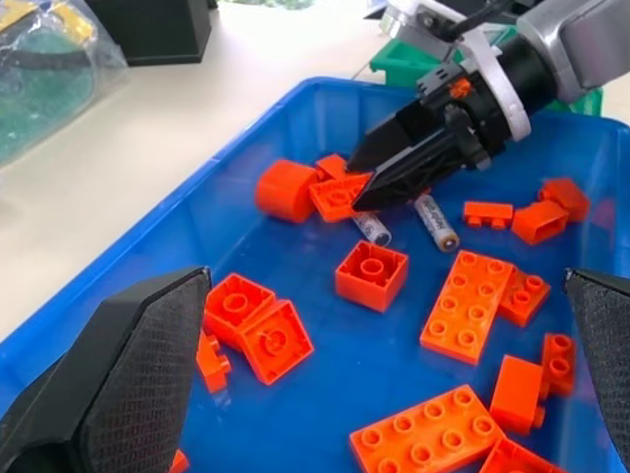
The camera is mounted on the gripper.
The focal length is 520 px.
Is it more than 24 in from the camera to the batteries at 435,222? no
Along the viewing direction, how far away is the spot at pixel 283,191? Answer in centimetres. Estimated at 32.3 cm.
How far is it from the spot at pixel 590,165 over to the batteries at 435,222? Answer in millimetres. My estimate is 111 mm.
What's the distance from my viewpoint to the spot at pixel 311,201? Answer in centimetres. The spot at pixel 311,201 sits about 33.3 cm away.
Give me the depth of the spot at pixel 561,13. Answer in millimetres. 262 mm from the camera.
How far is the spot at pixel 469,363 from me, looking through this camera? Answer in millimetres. The camera is 246 mm from the spot at pixel 469,363.
